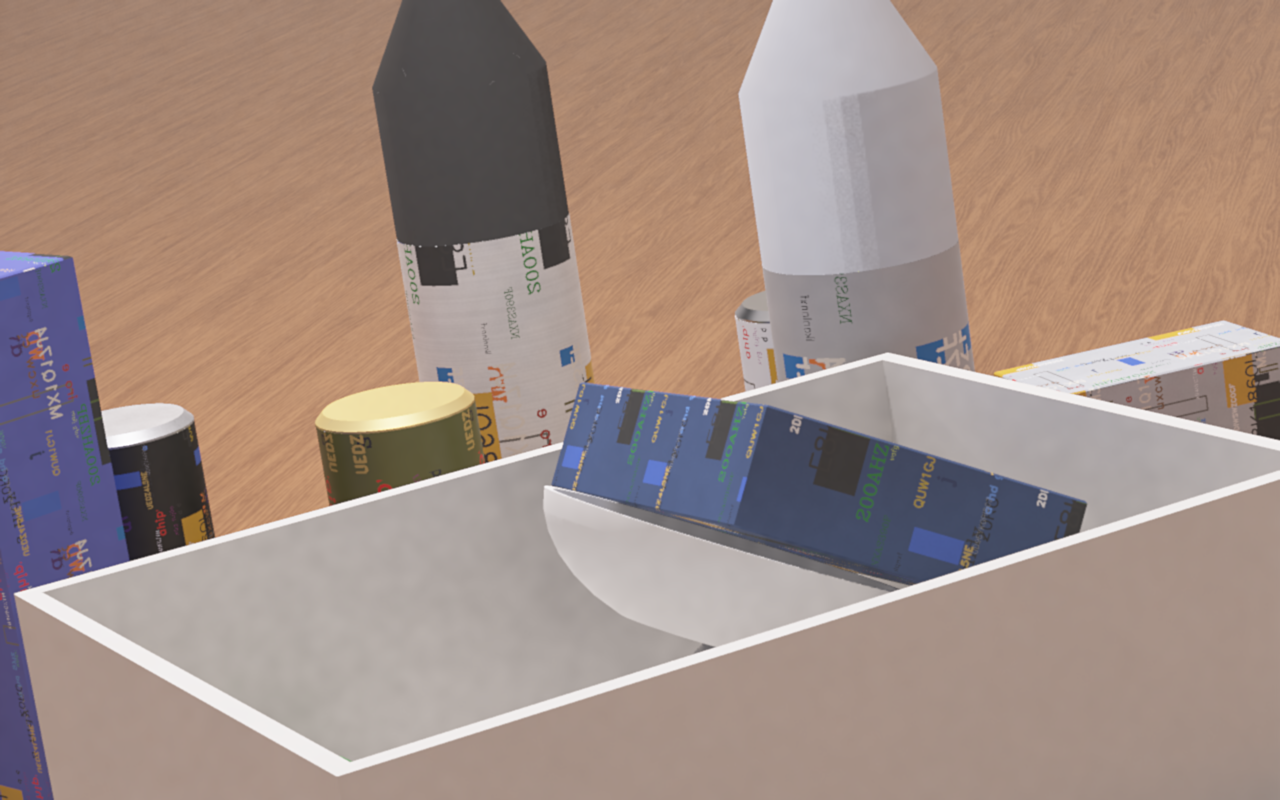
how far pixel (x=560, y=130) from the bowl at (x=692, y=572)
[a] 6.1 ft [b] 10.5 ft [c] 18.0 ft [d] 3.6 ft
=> a
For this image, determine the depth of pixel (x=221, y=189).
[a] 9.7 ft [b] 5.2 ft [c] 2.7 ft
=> a
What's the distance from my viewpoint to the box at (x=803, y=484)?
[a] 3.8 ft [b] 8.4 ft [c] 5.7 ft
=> a
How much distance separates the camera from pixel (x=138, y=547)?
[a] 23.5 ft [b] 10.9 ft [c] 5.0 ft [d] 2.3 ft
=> c
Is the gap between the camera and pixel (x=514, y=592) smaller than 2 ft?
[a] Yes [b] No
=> b
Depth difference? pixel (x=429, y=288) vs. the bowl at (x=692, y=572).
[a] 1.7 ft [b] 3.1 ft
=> a
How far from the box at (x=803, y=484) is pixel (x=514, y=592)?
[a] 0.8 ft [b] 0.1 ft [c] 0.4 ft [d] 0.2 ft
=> a
